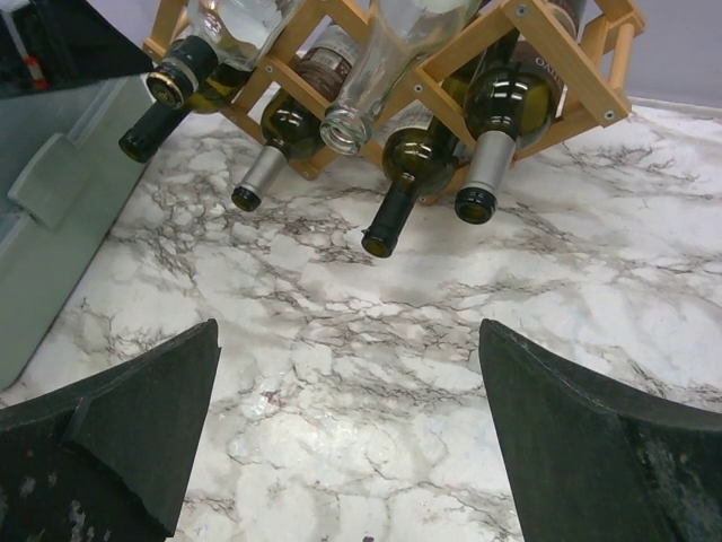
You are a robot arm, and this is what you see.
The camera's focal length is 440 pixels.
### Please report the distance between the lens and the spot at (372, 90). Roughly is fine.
11 inches

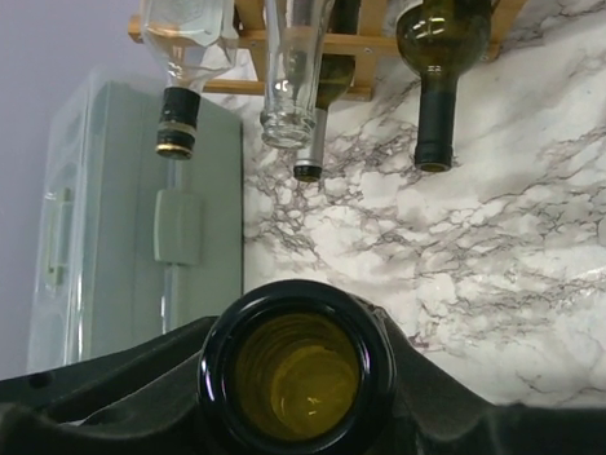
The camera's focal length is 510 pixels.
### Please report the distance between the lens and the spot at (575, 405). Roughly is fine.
14 inches

